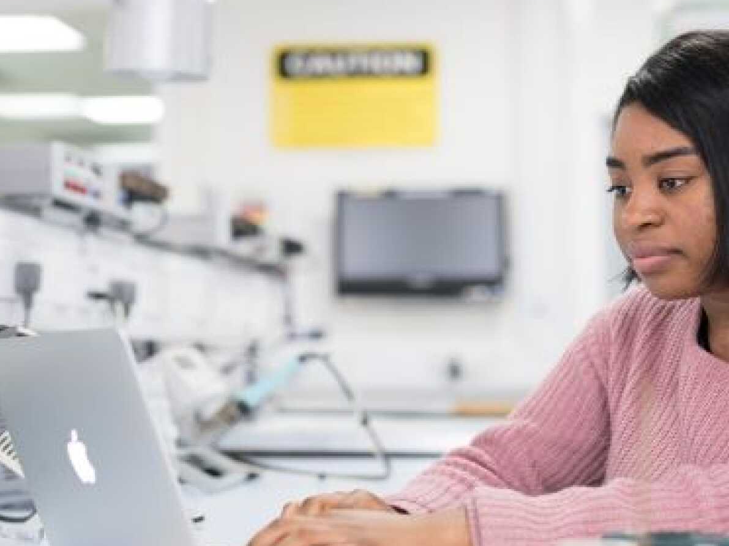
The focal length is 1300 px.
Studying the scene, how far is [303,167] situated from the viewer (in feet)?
19.1

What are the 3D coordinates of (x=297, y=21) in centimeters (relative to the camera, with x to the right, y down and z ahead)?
(-30, -113, 582)

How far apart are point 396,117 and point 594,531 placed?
4.67 metres

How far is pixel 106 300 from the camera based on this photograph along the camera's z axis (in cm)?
268

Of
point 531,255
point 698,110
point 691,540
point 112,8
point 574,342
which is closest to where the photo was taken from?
point 691,540

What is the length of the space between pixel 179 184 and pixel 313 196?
0.61m

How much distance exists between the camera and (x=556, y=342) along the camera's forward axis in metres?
5.68

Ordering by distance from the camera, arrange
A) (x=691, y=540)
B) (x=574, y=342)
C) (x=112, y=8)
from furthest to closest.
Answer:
(x=112, y=8), (x=574, y=342), (x=691, y=540)

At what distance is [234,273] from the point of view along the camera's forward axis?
4103 mm

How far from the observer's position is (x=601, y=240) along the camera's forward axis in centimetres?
565

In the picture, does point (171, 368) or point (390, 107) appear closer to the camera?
point (171, 368)

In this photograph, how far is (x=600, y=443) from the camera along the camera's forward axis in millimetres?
1642

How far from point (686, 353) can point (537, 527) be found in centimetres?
41

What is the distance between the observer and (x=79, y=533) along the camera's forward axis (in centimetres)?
126

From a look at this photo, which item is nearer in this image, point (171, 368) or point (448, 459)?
point (448, 459)

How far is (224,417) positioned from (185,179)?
3.39 m

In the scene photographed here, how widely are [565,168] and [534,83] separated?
0.39m

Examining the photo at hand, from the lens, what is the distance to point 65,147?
2376 millimetres

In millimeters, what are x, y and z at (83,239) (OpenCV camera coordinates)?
(-568, -67, 2604)

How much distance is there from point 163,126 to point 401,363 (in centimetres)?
150

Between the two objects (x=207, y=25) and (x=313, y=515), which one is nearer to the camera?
(x=313, y=515)

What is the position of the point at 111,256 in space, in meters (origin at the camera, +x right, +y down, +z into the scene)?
(-0.55, -0.04, 2.78)

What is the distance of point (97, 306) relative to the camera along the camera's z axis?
8.72 ft
